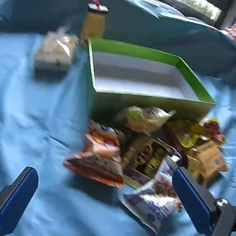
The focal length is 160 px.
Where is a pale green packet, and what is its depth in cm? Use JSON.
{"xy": [139, 118], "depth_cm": 23.1}
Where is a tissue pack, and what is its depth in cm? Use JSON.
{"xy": [55, 52], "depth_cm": 31.8}
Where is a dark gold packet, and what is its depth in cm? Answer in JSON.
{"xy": [145, 153], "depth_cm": 22.9}
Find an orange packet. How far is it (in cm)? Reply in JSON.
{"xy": [98, 158], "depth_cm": 19.5}
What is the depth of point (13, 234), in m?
0.132
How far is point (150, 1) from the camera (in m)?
0.521
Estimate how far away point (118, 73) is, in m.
0.400
